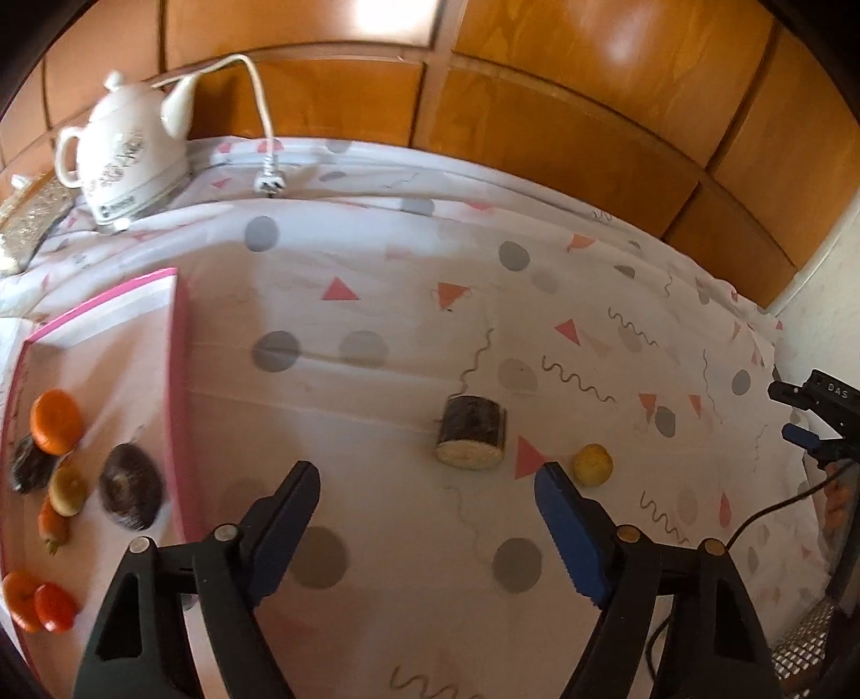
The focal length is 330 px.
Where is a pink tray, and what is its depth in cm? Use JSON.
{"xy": [180, 376], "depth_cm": 15.0}
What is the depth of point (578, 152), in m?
0.307
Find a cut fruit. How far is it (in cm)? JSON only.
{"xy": [471, 440], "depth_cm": 15.3}
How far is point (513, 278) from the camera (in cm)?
27.4
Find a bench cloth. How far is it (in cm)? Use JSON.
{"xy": [376, 301], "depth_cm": 22.6}
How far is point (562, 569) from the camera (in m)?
0.153
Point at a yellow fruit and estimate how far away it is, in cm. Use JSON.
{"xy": [591, 464], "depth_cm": 17.3}
